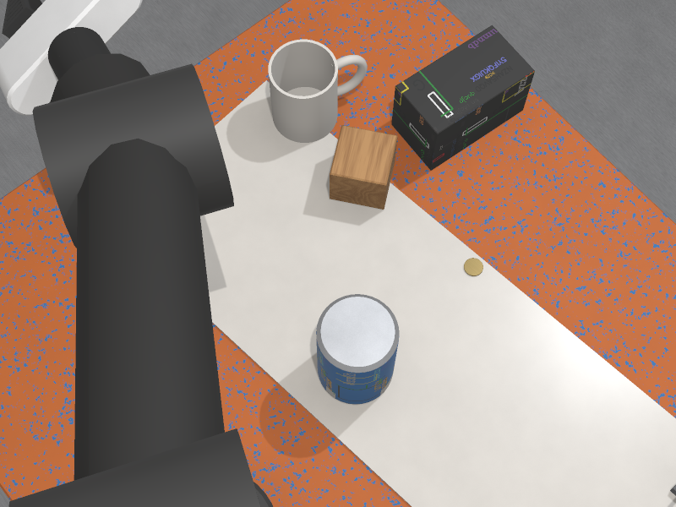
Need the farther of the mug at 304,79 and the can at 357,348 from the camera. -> The mug
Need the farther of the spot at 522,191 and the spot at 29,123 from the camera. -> The spot at 29,123
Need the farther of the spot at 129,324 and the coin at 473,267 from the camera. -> The coin at 473,267
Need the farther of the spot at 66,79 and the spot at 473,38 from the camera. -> The spot at 473,38
